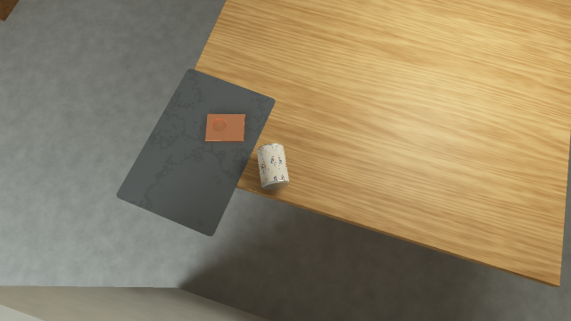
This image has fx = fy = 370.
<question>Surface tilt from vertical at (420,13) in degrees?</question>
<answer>~90°</answer>
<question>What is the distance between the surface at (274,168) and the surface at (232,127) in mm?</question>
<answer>~199 millimeters</answer>
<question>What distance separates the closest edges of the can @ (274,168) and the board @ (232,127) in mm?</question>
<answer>~61 millimeters</answer>
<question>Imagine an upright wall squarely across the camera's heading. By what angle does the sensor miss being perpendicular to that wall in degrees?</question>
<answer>~19°</answer>
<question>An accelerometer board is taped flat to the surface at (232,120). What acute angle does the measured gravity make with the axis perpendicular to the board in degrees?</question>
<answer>~0°</answer>
